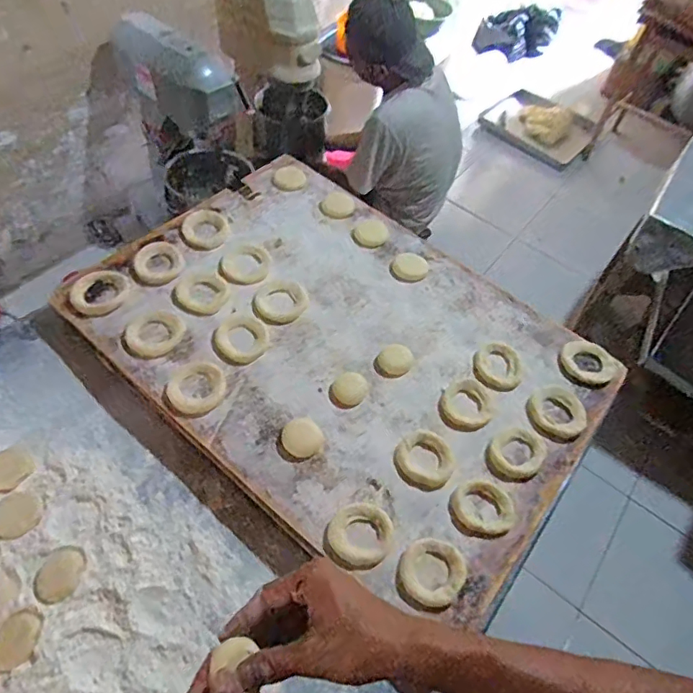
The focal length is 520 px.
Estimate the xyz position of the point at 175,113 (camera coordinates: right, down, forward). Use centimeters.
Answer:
(-53.5, -72.9, 163.7)

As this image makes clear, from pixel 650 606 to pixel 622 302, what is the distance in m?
0.873

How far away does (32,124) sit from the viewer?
1624 mm

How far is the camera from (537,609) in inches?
53.88

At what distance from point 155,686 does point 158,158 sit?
64.79 inches

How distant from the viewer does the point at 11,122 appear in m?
1.575

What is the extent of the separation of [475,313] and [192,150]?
1359 mm

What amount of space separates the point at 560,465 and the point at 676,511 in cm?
120.5

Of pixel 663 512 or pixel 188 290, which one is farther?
pixel 663 512

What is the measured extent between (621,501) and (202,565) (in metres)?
1.361

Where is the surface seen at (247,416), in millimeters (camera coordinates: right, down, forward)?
(-107, 75, 563)

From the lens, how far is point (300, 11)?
1.683 meters

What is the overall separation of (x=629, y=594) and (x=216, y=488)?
51.67 inches

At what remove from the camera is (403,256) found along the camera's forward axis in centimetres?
73.0

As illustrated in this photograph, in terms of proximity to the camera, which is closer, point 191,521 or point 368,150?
point 191,521

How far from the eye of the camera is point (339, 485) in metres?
0.530

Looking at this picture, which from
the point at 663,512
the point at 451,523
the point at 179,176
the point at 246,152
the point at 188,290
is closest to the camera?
the point at 451,523

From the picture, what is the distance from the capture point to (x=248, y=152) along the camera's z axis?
1967 mm

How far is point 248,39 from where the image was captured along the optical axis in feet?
5.803

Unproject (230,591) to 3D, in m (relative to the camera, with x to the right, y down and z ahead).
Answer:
(-0.110, 0.233, 0.497)

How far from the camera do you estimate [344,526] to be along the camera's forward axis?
1.648ft

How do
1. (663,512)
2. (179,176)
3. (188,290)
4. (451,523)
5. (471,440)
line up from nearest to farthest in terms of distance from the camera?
1. (451,523)
2. (471,440)
3. (188,290)
4. (663,512)
5. (179,176)

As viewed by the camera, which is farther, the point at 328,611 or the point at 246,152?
the point at 246,152
